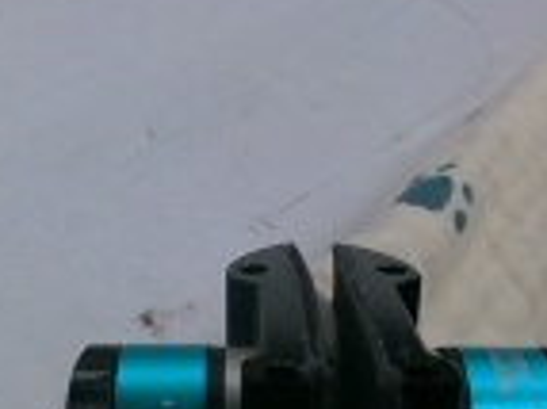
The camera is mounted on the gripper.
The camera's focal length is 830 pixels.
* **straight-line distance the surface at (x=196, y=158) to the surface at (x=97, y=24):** 6 cm
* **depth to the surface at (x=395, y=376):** 8 cm
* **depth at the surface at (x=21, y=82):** 22 cm
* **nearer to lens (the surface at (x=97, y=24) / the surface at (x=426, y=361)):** the surface at (x=426, y=361)
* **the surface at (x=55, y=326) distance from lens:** 17 cm
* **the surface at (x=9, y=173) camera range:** 20 cm
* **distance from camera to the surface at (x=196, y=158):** 22 cm
